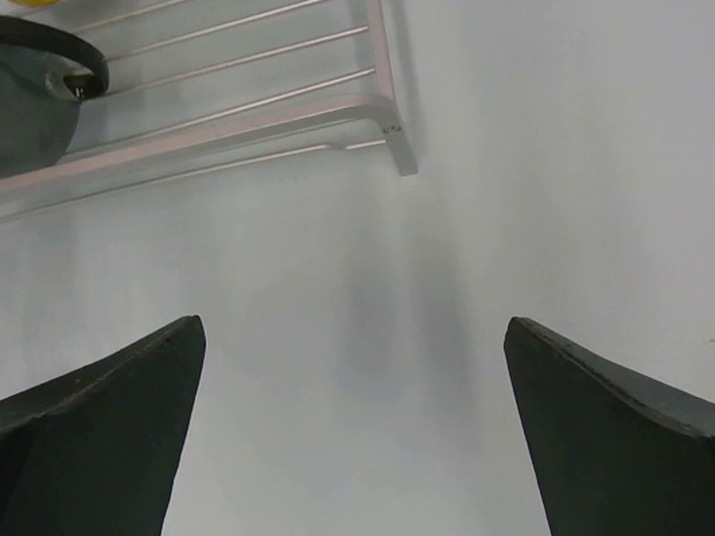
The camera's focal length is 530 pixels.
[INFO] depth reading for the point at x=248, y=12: 0.335 m.
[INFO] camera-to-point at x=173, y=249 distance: 0.329 m.
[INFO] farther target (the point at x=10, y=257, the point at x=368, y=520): The point at x=10, y=257.
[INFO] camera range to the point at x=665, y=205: 0.269 m.
